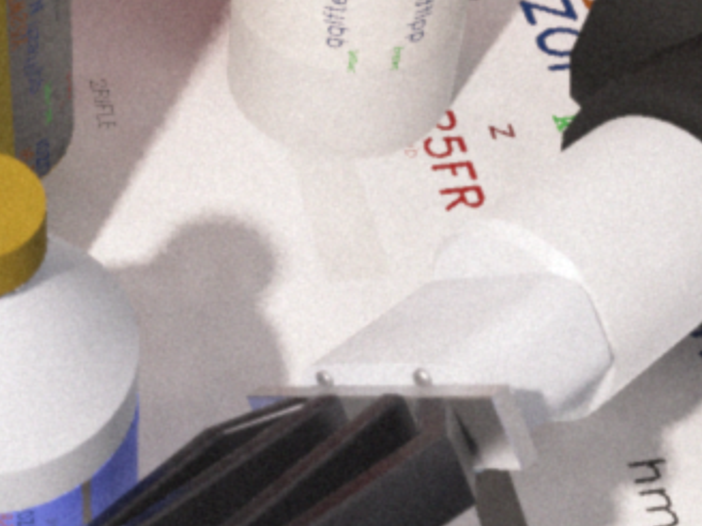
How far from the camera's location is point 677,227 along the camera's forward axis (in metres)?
0.479

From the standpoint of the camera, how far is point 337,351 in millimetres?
466

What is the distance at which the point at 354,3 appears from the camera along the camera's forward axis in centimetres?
57.5

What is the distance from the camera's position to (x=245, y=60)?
24.37 inches

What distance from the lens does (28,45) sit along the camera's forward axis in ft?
1.830

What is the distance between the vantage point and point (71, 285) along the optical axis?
420mm

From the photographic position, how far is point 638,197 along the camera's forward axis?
1.567 ft
